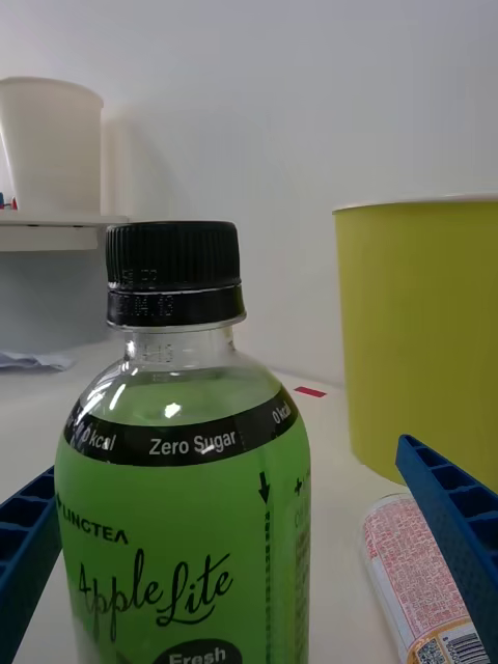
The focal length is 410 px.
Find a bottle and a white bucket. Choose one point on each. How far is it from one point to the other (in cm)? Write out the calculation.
Bottle: at (184, 496), depth: about 7.6 cm
White bucket: at (52, 143), depth: about 75.3 cm
Gap across the image: about 52.2 cm
Depth gap = 75.3 - 7.6 = 67.7 cm
Distance = sqrt(gap across the image^2 + depth gap^2) = sqrt(52.2^2 + 67.7^2) = 85.5 cm
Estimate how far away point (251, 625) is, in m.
0.085
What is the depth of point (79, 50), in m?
0.852
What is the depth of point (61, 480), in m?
0.086
